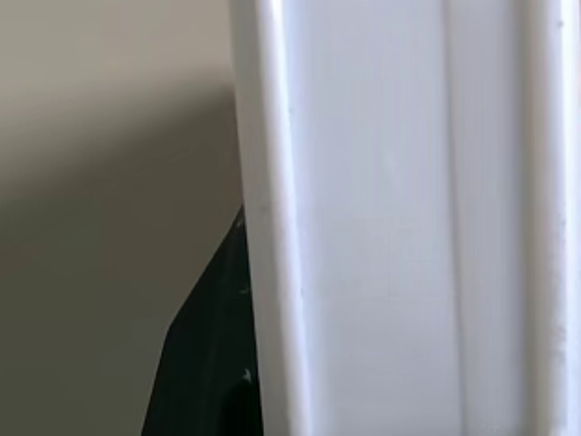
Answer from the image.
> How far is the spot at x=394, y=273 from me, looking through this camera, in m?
roughly 0.066 m
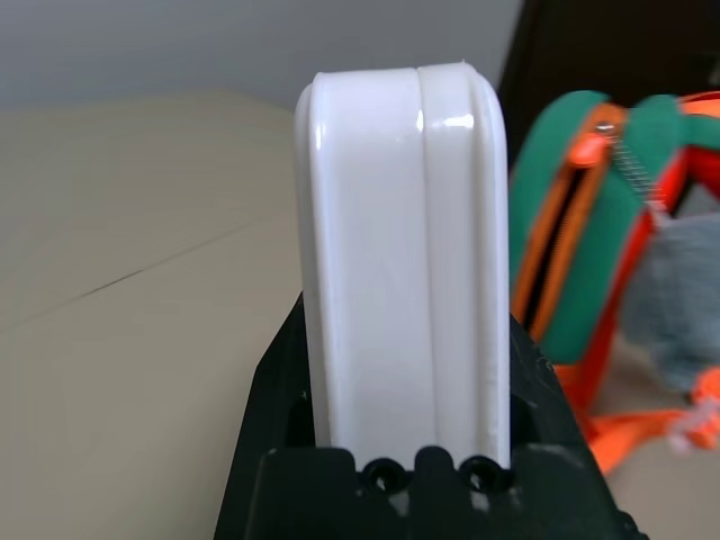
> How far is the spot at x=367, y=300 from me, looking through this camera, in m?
roughly 0.066 m
